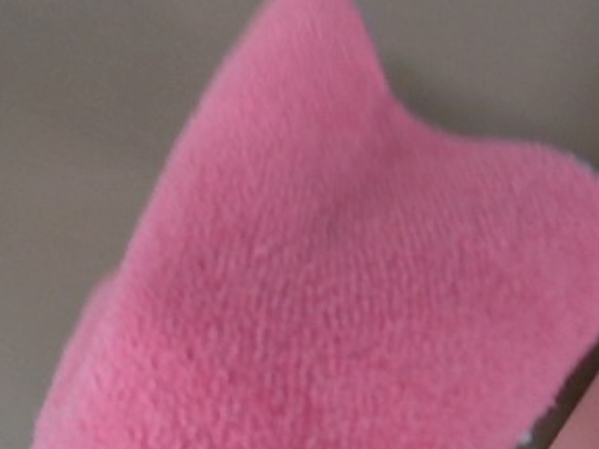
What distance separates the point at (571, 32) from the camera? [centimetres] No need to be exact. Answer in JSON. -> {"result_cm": 40}
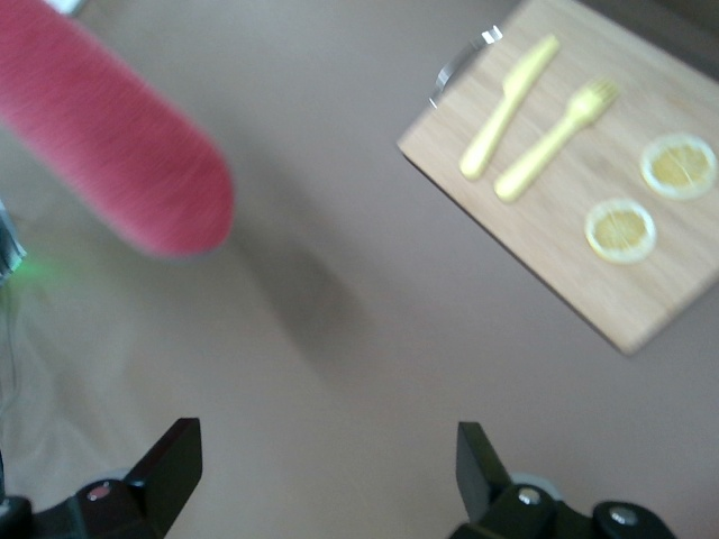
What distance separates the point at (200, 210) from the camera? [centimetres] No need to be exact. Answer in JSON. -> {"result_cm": 32}
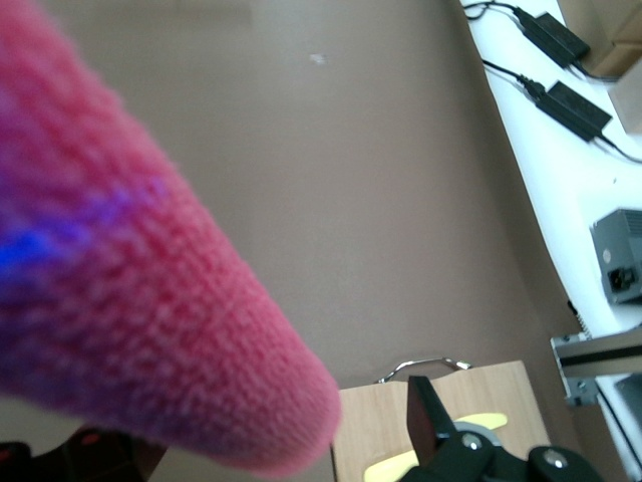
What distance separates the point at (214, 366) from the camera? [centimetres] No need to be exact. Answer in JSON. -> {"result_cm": 11}
